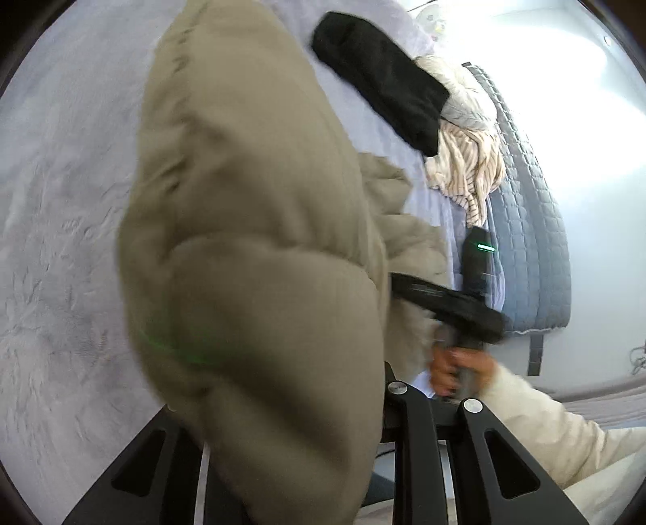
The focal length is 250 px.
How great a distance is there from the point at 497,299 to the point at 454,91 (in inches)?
33.14

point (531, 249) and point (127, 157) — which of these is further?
point (531, 249)

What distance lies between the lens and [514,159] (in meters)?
0.915

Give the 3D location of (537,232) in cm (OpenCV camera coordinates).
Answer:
(106.6, -21.8, 90.6)

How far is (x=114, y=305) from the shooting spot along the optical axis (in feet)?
0.453

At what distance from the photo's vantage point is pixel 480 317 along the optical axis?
0.657ft

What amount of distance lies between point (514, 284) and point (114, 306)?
4.655 ft

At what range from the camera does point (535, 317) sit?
0.958 meters

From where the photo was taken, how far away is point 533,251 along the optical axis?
0.927m

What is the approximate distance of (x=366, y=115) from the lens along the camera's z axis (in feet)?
1.541

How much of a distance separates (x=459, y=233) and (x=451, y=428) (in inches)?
32.41

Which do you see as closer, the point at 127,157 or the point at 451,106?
the point at 127,157

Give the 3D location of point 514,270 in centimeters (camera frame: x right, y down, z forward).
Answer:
(95.6, -2.7, 99.7)

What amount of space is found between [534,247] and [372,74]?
110.7 centimetres

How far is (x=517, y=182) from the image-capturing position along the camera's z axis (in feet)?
3.027

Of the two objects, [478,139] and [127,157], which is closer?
[127,157]

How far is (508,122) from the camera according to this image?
0.882 metres

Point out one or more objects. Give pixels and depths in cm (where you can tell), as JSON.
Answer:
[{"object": "coat", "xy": [250, 242]}, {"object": "black garment", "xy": [380, 77], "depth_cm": 45.4}, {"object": "cream sleeve", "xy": [545, 424]}, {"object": "grey quilted blanket", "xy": [525, 202], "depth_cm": 92.3}]
